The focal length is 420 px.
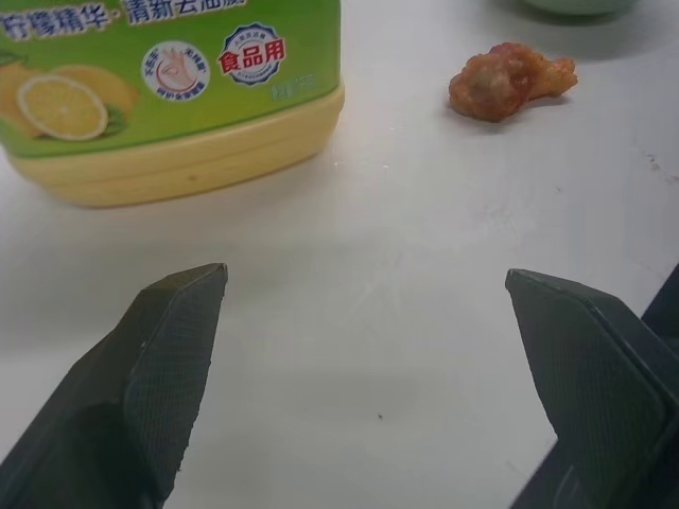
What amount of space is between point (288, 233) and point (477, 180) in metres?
0.101

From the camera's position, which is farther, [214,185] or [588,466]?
[214,185]

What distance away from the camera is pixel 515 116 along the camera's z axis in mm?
237

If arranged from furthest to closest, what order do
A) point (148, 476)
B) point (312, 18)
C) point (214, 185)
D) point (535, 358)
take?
point (214, 185), point (312, 18), point (535, 358), point (148, 476)

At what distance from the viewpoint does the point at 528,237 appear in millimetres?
194

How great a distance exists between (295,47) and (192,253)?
0.101 metres

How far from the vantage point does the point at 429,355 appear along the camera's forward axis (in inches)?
6.40

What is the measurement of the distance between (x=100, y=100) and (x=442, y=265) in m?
0.153

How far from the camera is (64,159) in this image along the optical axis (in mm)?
174

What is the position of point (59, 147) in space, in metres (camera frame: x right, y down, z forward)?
(-0.114, -0.045, 0.169)

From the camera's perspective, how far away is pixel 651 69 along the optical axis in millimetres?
261

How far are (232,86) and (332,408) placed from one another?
0.126m

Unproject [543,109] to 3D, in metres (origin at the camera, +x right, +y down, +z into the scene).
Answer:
(0.119, -0.086, 0.241)

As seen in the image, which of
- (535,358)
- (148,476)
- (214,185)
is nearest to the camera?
(148,476)

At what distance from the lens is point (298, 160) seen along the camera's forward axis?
0.204 metres

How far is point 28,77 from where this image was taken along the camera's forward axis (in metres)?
0.146

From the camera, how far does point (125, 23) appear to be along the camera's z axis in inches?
5.32

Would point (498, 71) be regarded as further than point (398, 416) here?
Yes

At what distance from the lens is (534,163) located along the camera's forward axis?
0.719 feet

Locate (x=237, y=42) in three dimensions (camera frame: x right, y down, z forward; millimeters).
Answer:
(-36, -76, 146)

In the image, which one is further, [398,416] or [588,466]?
[398,416]

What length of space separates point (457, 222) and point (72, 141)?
0.560ft

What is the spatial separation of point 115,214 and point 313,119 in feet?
0.361
